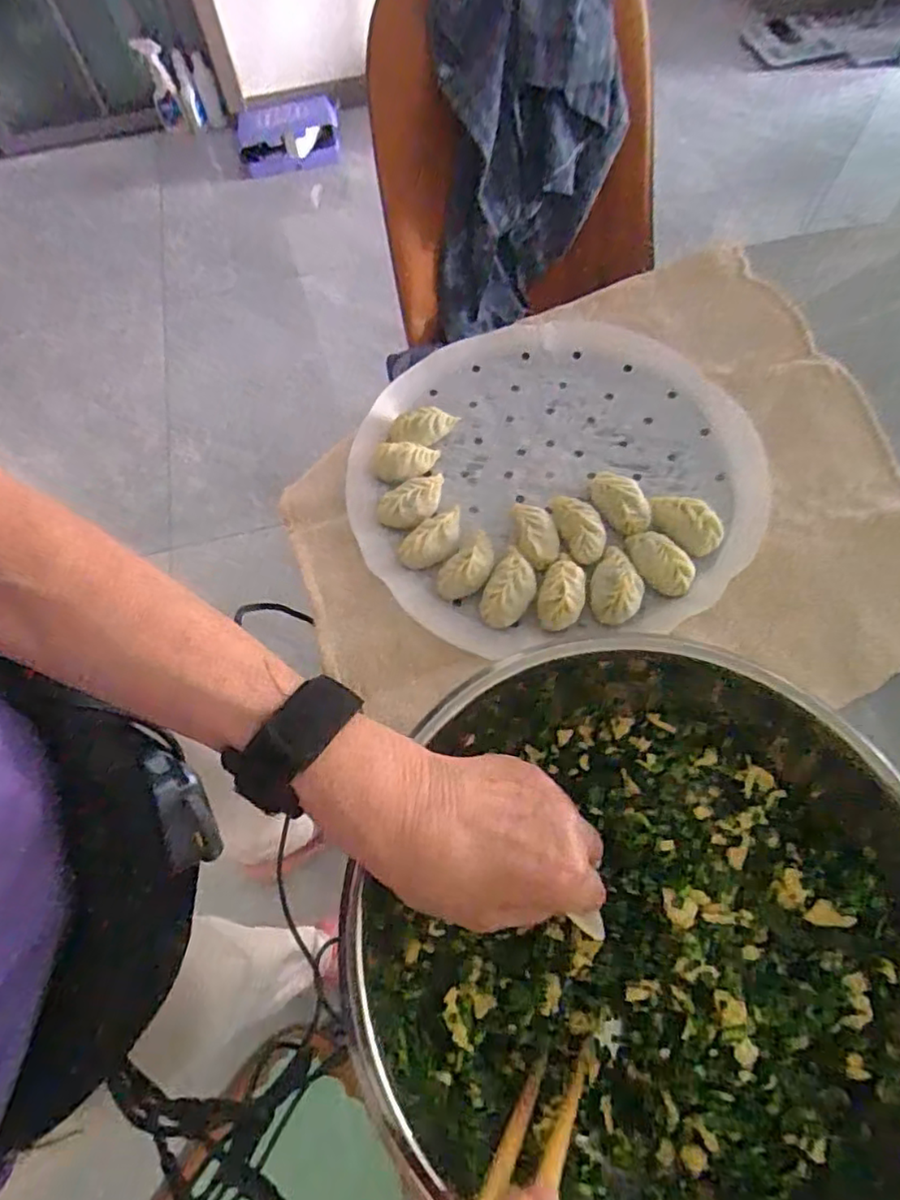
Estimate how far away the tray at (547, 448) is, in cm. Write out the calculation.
Edges: (344, 491), (772, 491)
True size: about 30.5 cm
Size in the image = 772 - 344 = 428 px
Focal length: about 640 px
Depth = focal length * true size / size in the image = 640 * 30.5 / 428 = 45.6 cm
